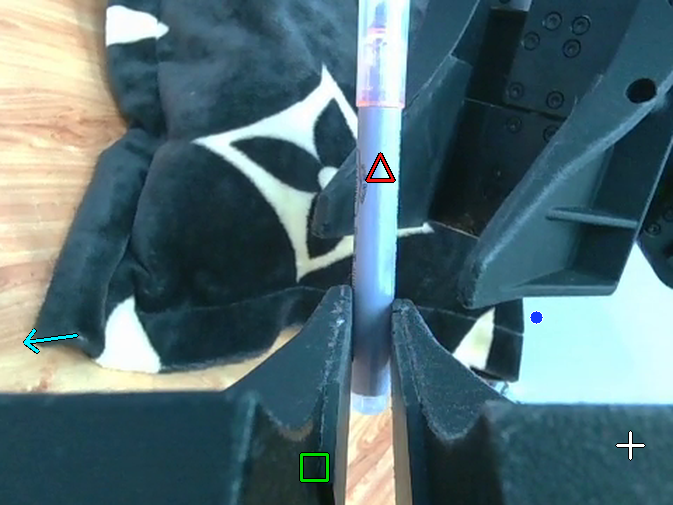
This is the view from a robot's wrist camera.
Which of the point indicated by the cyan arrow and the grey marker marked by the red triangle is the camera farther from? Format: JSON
{"answer": "point indicated by the cyan arrow"}
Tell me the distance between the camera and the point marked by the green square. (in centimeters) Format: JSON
{"answer_cm": 6.4}
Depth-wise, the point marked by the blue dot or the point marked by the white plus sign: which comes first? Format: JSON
{"answer": "point marked by the white plus sign"}
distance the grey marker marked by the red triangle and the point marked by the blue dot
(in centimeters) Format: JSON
{"answer_cm": 65.2}
